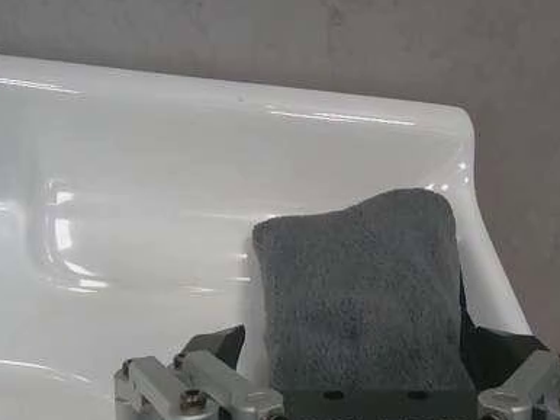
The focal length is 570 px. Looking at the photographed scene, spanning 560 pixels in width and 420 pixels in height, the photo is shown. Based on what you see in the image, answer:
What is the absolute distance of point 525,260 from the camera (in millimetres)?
420

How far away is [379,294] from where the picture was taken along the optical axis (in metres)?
0.214

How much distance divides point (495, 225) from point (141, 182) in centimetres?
24.7

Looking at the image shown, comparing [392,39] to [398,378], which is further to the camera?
[392,39]

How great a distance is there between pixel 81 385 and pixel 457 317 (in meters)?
0.158

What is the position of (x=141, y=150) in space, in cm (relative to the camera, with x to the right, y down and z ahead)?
(-6.8, -2.9, 28.6)

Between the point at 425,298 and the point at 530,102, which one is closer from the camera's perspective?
the point at 425,298

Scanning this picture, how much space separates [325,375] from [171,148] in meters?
0.143

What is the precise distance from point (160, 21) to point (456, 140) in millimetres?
162

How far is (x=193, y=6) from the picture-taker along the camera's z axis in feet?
0.904

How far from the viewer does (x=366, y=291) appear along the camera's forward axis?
0.712 feet

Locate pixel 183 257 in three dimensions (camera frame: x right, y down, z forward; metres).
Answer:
(-0.047, 0.024, 0.285)

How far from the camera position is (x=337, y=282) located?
0.740ft

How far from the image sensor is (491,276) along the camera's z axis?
0.254 meters

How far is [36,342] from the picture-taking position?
254mm

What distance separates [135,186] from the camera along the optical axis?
0.952ft

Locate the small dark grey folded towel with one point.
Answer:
(361, 288)

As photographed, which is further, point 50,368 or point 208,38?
point 208,38
